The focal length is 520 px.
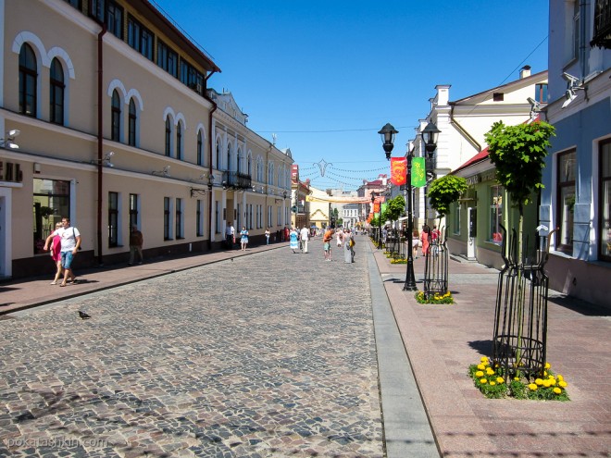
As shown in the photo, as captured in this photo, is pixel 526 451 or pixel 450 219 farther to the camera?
pixel 450 219

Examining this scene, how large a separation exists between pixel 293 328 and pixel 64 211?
1012 centimetres

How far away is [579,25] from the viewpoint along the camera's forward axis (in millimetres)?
10477

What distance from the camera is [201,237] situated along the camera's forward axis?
27.8 meters

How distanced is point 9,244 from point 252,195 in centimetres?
2606

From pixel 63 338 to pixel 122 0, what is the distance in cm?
1539

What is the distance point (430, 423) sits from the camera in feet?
14.4

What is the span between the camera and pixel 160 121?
2233 centimetres

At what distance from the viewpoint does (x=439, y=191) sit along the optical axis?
12195 millimetres

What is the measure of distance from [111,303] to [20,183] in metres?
4.94

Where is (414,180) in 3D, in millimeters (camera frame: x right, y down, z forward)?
(3228, -1428, 15398)

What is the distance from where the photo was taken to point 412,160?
14352mm

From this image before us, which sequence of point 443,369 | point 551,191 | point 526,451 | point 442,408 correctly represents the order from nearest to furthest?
point 526,451 < point 442,408 < point 443,369 < point 551,191

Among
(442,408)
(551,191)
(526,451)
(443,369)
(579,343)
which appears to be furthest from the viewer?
(551,191)

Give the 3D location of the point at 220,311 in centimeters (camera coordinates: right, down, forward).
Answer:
(-164, 159, 1002)

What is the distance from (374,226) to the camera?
51344mm

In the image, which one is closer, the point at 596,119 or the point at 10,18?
the point at 596,119

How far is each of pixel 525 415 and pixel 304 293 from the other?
27.7ft

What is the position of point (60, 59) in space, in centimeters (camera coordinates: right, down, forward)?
(-719, -497, 1523)

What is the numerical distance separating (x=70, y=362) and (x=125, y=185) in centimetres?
1375

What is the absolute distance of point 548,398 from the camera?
4797 mm

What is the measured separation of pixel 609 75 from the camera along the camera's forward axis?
8.88m

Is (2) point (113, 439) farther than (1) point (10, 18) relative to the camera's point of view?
No
